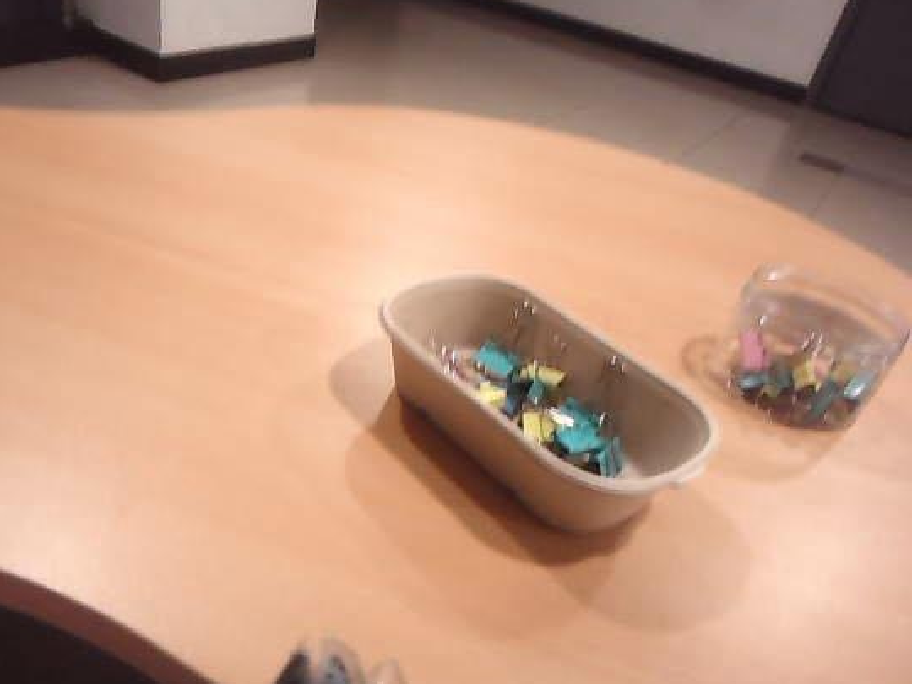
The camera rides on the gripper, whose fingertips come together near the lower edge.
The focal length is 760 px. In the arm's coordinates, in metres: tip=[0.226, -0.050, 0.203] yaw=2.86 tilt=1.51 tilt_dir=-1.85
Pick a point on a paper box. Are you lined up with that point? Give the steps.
Paper box: at (575, 497)
Where the gripper would land if it went straight down: below the image
Gap right in the image ≈ 0.102 m
Gap up in the image ≈ 0.205 m
Image right, in the arm's axes = (cos(yaw), sin(yaw)) = (cos(2.86), sin(2.86)) = (-0.961, 0.278)
Image up, in the arm's axes = (-sin(yaw), cos(yaw)) = (-0.278, -0.961)
Move = gap right · image right + gap up · image up = 0.102 · (-0.961, 0.278) + 0.205 · (-0.278, -0.961) = (-0.155, -0.169) m
Target = tip + move = (0.226, -0.050) + (-0.155, -0.169) = (0.071, -0.219) m
Length of the move = √((-0.155)² + (-0.169)²) = 0.229 m
Lined up (within 0.02 m)? 0.229 ≥ 0.02, so no
